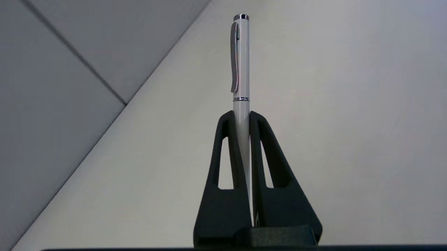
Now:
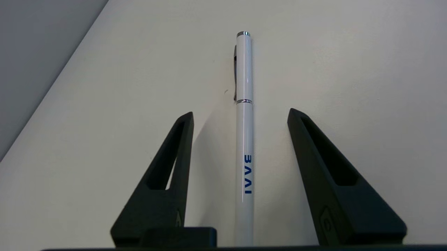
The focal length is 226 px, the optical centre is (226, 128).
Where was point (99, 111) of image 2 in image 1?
[119, 191]
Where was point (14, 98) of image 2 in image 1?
[64, 182]
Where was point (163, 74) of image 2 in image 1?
[156, 172]
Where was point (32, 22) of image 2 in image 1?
[84, 141]
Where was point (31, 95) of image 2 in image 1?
[75, 180]
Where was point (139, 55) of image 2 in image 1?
[143, 162]
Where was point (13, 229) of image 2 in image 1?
out of view
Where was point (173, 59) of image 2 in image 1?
[161, 165]
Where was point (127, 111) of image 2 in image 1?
[136, 191]
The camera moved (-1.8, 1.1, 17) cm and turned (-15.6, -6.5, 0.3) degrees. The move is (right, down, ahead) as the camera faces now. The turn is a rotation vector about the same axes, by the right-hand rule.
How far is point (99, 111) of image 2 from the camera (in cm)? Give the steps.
Match in image 1: (119, 191)
Lens distortion: small
Corrected for the turn = (119, 191) rotated by (15.6, 6.5, -0.3) degrees = (152, 127)
Shift in x = 152 − 99 = 53 px
Pixels from centre = 152 − 226 = -74 px
Depth = (focal length × move right − pixels from centre × move ahead) ÷ shift = (226 × (-1.8) − (-74) × 17) ÷ 53 = (-406.8 − (-1258)) ÷ 53 = 851.2 ÷ 53 = 16.1 cm
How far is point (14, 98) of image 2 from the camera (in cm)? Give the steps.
Match in image 1: (64, 182)
Lens distortion: small
Corrected for the turn = (64, 182) rotated by (15.6, 6.5, -0.3) degrees = (104, 119)
Shift in x = 104 − 14 = 90 px
Pixels from centre = 104 − 226 = -122 px
Depth = (focal length × move right − pixels from centre × move ahead) ÷ shift = (226 × (-1.8) − (-122) × 17) ÷ 90 = (-406.8 − (-2074)) ÷ 90 = 1667.2 ÷ 90 = 18.5 cm
